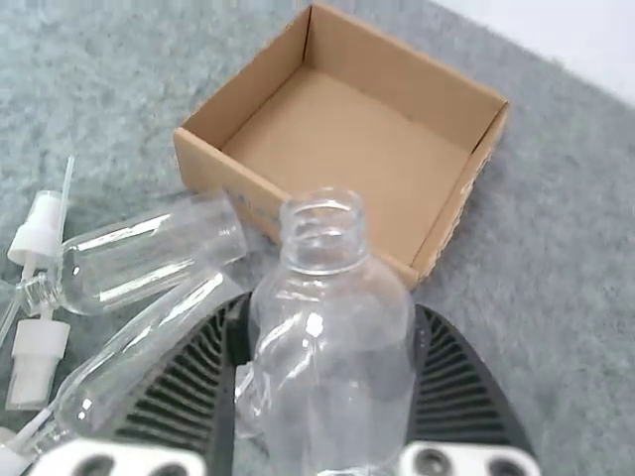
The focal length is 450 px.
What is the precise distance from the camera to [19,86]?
0.329 metres

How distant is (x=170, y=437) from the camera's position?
8.3cm

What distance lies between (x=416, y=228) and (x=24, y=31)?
0.351 meters

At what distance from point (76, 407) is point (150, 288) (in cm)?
7.1

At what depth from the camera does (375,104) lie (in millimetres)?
386

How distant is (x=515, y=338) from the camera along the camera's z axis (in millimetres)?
278

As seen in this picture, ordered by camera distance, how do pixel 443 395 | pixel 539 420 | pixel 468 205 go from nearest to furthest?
pixel 443 395
pixel 539 420
pixel 468 205

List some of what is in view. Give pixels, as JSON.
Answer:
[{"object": "clear bottle", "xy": [332, 342]}, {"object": "box", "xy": [448, 104]}]

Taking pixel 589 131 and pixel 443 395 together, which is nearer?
pixel 443 395

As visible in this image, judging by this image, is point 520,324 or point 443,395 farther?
point 520,324

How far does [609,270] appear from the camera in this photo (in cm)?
31.1

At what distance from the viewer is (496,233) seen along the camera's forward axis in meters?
0.314

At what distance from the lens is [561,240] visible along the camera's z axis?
31.8 centimetres

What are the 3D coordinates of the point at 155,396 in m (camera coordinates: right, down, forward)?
(-0.035, 0.032, 0.091)

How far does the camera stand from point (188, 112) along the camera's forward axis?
13.24 inches

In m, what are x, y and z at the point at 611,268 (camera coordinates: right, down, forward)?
(0.198, 0.020, 0.312)

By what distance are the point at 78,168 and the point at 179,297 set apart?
4.70 inches

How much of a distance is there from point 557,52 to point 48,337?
0.503 m
